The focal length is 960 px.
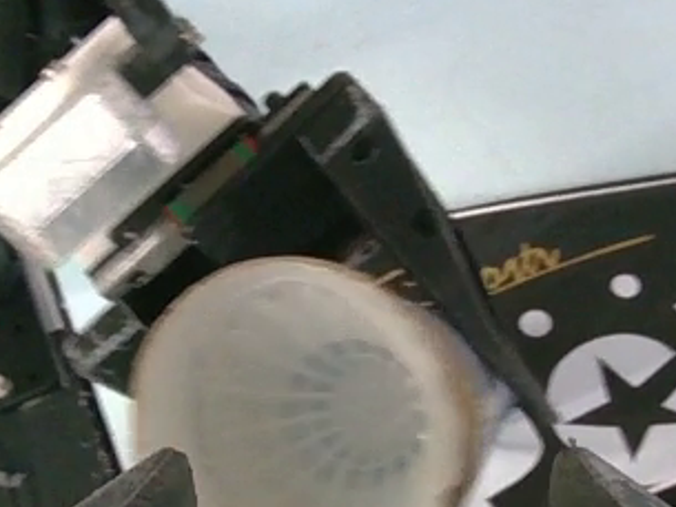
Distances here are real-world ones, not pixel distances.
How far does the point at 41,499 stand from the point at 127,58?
0.413 m

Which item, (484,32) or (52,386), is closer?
(52,386)

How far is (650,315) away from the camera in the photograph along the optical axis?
57.7 centimetres

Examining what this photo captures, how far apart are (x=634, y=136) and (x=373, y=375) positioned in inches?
20.73

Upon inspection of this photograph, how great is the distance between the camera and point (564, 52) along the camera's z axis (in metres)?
0.710

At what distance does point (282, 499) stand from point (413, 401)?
0.032m

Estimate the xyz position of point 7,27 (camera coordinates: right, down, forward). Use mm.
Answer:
(-96, -65, 289)

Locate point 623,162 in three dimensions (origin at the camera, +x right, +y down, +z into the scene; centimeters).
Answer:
(19.4, -6.1, 65.1)

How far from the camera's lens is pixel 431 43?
725 mm

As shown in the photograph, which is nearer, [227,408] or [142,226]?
[227,408]

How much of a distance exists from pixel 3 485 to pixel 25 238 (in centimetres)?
40.3

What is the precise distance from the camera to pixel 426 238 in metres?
0.276

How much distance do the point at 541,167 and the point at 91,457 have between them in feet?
1.147

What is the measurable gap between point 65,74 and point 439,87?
0.516m

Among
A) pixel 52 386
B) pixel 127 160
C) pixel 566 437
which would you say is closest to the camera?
pixel 127 160

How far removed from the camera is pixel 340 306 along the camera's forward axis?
184mm

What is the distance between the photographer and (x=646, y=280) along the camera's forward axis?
1.940 feet

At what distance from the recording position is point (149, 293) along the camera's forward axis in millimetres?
275

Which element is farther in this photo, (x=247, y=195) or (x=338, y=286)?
(x=247, y=195)

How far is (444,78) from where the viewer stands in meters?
0.706

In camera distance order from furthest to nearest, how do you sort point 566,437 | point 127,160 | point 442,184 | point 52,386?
point 442,184, point 52,386, point 566,437, point 127,160

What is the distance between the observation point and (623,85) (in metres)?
0.688

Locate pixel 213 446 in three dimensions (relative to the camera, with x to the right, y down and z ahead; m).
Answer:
(-0.024, 0.038, 0.184)
